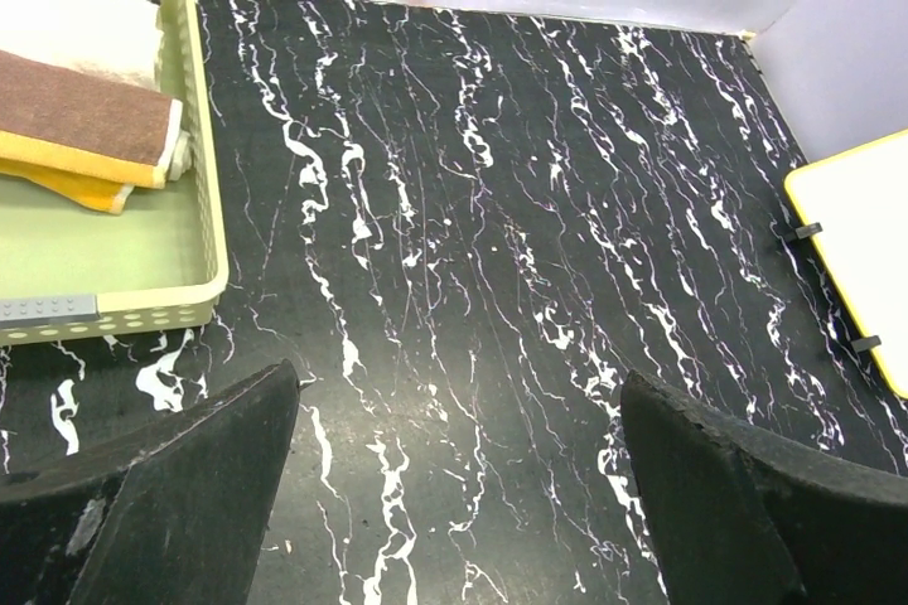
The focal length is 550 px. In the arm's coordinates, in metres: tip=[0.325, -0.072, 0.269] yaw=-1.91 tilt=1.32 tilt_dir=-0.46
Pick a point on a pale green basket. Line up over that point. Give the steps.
Pale green basket: at (58, 271)
Where the gripper would land: (303, 479)
Error right in the image ≈ -0.170 m
Error up in the image ≈ 0.119 m
Image right, in the arm's axes = (cos(yaw), sin(yaw)) = (cos(-1.91), sin(-1.91)) = (-0.333, -0.943)
Image up, in the arm's axes = (-sin(yaw), cos(yaw)) = (0.943, -0.333)
Move = error right × image right + error up × image up = -0.170 × (-0.333, -0.943) + 0.119 × (0.943, -0.333) = (0.169, 0.121) m
Goal = tip + move = (0.325, -0.072) + (0.169, 0.121) = (0.494, 0.049) m
Length of the move = √(0.169² + 0.121²) = 0.208 m
Already lined up (within 0.02 m)? 0.208 ≥ 0.02, so no
